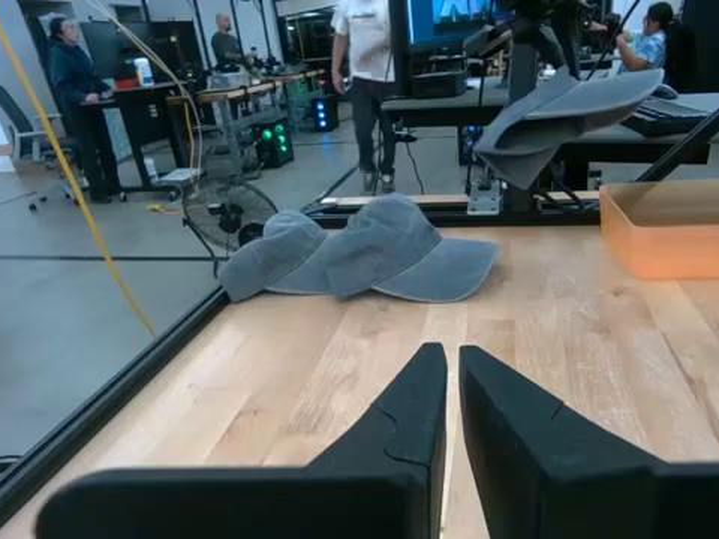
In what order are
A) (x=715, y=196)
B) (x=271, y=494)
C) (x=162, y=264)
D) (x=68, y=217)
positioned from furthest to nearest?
(x=68, y=217)
(x=162, y=264)
(x=715, y=196)
(x=271, y=494)

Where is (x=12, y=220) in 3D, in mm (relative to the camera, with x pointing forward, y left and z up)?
(4386, 2961, 416)

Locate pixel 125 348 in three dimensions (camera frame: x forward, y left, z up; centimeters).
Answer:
(227.0, 105.2, -35.6)

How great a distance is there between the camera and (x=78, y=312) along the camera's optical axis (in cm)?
266.2

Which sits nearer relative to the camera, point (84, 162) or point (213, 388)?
point (213, 388)

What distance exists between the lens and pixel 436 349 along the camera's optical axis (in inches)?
4.00

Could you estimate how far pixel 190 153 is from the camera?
15.851ft

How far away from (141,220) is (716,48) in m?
4.49

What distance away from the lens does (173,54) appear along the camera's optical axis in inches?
171.88

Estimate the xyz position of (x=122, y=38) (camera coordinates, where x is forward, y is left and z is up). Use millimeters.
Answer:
(3999, 1872, 1835)

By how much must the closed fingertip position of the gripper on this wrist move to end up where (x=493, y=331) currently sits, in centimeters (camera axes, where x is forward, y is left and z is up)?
(38.2, -12.0, -4.4)

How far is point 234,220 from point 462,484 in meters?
2.57

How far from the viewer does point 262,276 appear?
0.62 m

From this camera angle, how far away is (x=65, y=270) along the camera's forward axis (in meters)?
3.21

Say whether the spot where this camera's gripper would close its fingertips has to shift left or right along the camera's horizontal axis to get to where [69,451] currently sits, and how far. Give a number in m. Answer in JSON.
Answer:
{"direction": "left", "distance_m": 0.251}

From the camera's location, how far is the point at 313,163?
16.685ft

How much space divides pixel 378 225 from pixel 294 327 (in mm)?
158

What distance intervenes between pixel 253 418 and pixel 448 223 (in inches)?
18.46

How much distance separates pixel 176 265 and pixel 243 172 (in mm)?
2127

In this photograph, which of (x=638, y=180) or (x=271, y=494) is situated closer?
(x=271, y=494)

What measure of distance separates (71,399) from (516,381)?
2.26 metres

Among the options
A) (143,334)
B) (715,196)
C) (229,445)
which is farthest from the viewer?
(143,334)

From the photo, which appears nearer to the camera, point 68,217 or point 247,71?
point 68,217

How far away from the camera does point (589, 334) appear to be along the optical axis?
0.46 metres

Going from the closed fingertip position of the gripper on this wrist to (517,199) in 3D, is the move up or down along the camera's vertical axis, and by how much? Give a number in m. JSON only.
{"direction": "up", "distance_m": 0.131}

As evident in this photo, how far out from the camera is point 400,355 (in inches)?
18.68

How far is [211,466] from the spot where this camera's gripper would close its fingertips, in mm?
326
